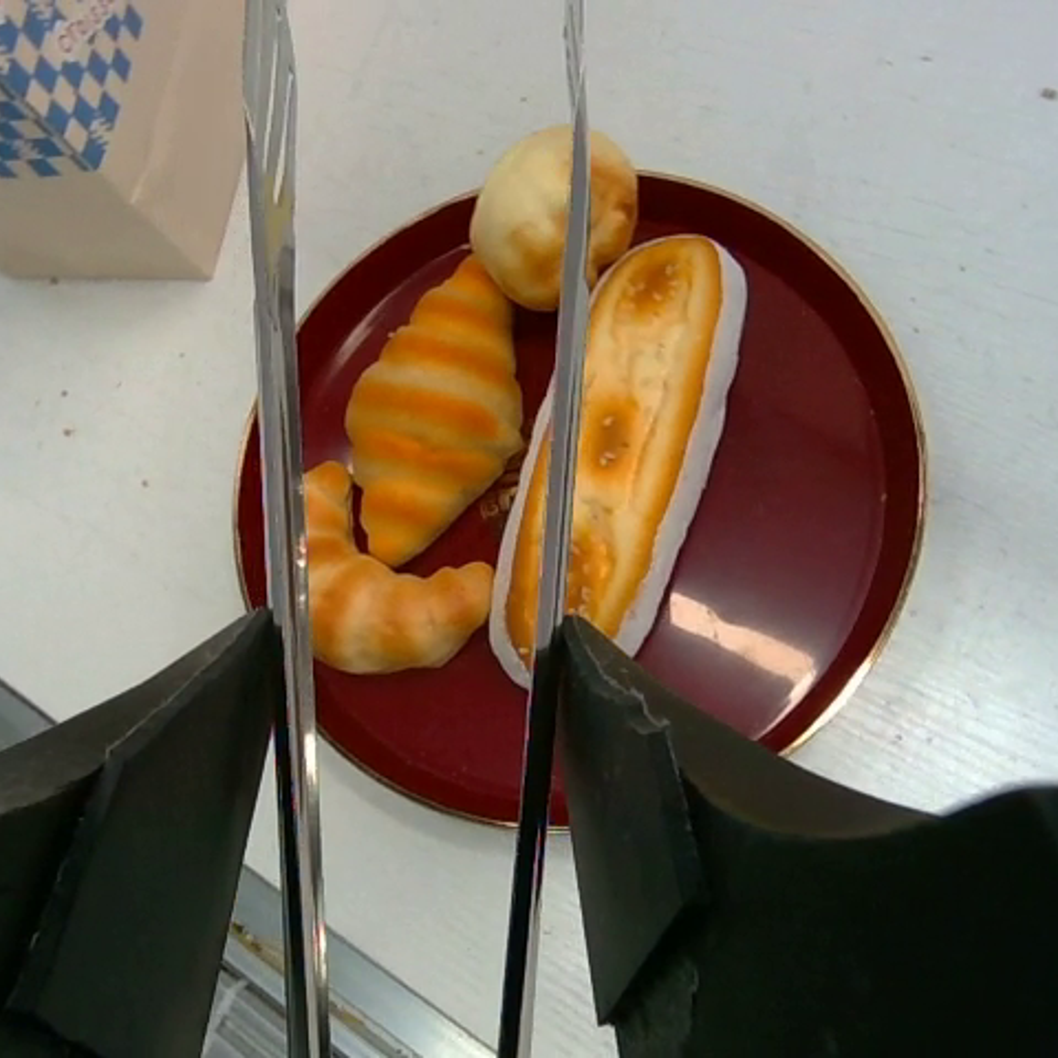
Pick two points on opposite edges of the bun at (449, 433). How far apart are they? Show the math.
Real size ≈ 7.6 cm
Edge pixels: (377, 361), (494, 478)
Size in the image = √((494 − 377)² + (478 − 361)²) = 165 px
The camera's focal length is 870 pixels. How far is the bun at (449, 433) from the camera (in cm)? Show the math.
Distance = focal length × real size / size in the image = 870 × 7.6 / 165 = 40.1 cm
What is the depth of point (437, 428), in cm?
37.3
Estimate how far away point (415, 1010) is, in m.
0.37
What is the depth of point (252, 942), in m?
0.40
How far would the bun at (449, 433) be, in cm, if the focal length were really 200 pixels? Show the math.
Distance = focal length × real size / size in the image = 200 × 7.6 / 165 = 9.2 cm
